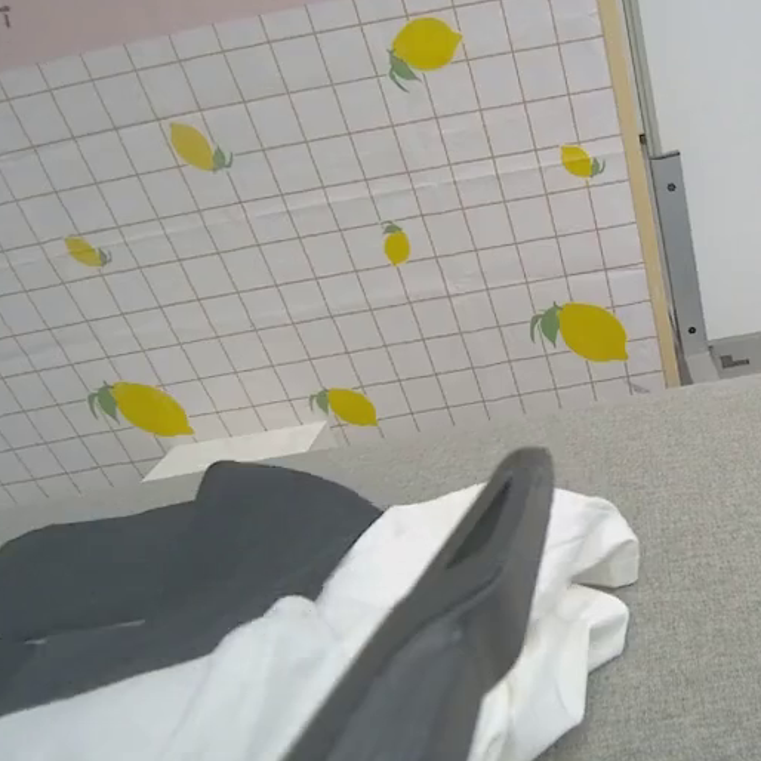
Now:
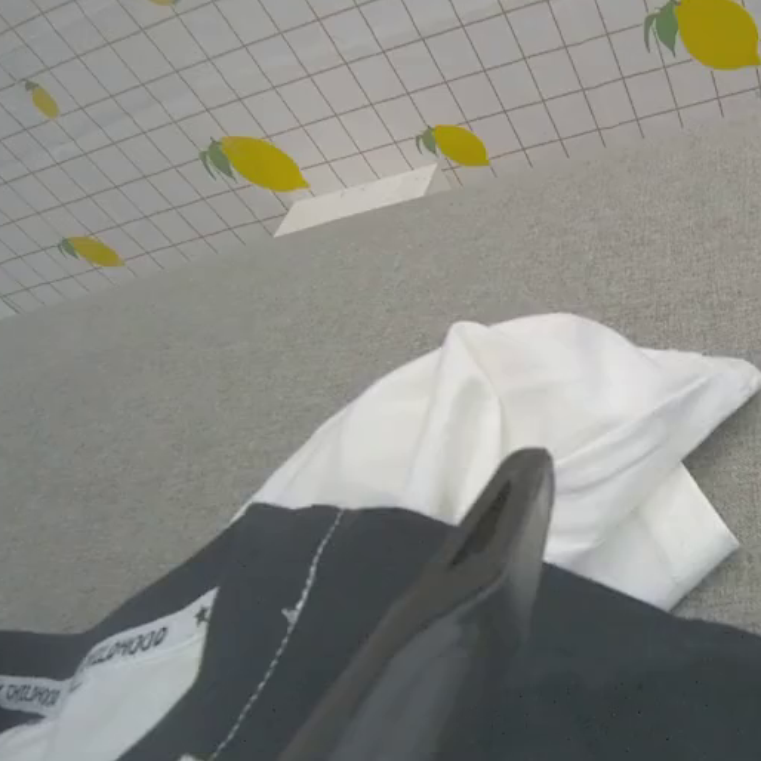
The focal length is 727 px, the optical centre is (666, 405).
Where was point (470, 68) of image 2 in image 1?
[371, 343]
